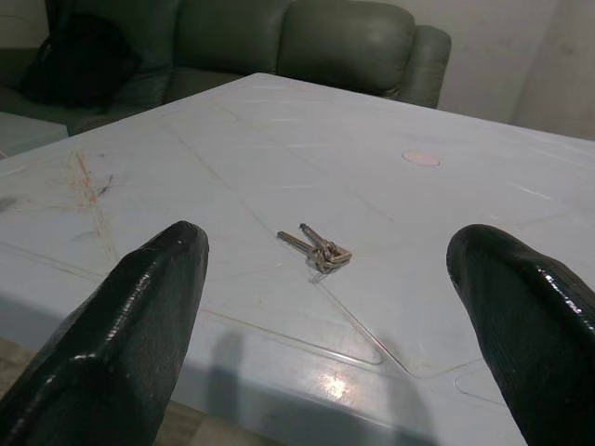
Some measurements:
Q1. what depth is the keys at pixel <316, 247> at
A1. About 0.28 m.

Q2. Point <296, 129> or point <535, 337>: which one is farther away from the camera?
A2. Point <296, 129>, I'd say.

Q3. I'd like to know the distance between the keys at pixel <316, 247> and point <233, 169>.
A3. Somewhere around 0.16 m.

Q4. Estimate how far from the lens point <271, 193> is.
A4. 0.36 m or so.

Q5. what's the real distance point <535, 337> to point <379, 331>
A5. Close to 0.16 m.

